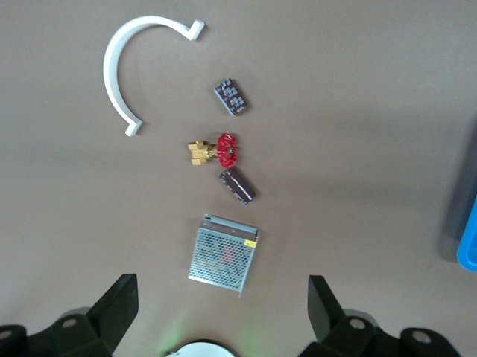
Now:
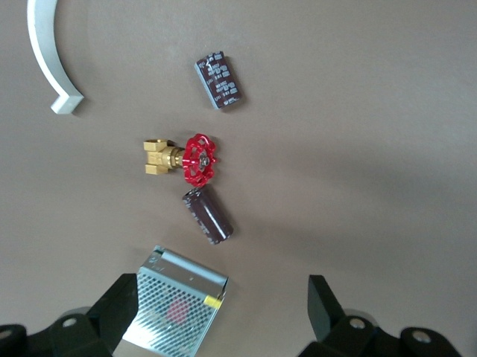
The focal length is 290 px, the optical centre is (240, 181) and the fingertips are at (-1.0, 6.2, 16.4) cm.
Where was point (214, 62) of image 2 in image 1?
[226, 87]
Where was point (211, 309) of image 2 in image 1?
[250, 249]
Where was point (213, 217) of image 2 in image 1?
[241, 186]
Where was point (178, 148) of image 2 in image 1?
[211, 145]
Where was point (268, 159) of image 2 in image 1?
[272, 142]
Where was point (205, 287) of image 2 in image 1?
[243, 235]
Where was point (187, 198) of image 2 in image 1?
[222, 177]
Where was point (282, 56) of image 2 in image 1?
[270, 73]
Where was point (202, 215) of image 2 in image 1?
[233, 186]
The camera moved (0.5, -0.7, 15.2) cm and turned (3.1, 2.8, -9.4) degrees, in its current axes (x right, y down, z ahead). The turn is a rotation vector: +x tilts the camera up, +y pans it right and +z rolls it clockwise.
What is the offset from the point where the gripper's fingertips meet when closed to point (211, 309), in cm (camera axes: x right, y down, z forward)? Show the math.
In image 1: (250, 249)
Lens distortion: small
Corrected for the turn = (250, 249) rotated by (-3.1, -2.8, 9.4) degrees = (223, 265)
Shift in y = 265 - 309 = -44 px
Pixels from centre = 265 - 181 = 84 px
Depth = (focal length * move down - pixels from centre * move ahead) / shift = (290 * (-0.7) - 84 * 15.2) / (-44) = (-203 - 1276.8) / (-44) = -1479.8 / (-44) = 33.6 cm
Right of the camera ~ -3.5 cm
Down from the camera ~ 15.0 cm
Offset = (right, down, depth) - fingertips = (-3.5, 15.0, 33.6) - (-1.0, 6.2, 16.4) = (-2.5, 8.8, 17.2) cm
Between the fingers? no
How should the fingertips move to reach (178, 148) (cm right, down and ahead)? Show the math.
In image 1: (211, 145)
Lens distortion: small
Corrected for the turn = (211, 145) rotated by (-3.1, -2.8, 9.4) degrees = (202, 155)
Shift in x = 202 - 178 = 24 px
Pixels from centre = 202 - 240 = -38 px
Depth = (focal length * move right - pixels from centre * move ahead) / shift = (290 * 0.5 - (-38) * 15.2) / 24 = (145 - (-577.6)) / 24 = 722.6 / 24 = 30.1 cm
Right of the camera = (x - centre x) * depth / focal length = (178 - 240) * 30.1 / 290 = -6.4 cm
Down from the camera = (y - centre y) * depth / focal length = (148 - 181) * 30.1 / 290 = -3.4 cm
Offset = (right, down, depth) - fingertips = (-6.4, -3.4, 30.1) - (-1.0, 6.2, 16.4) = (-5.4, -9.6, 13.7) cm
Between the fingers? no
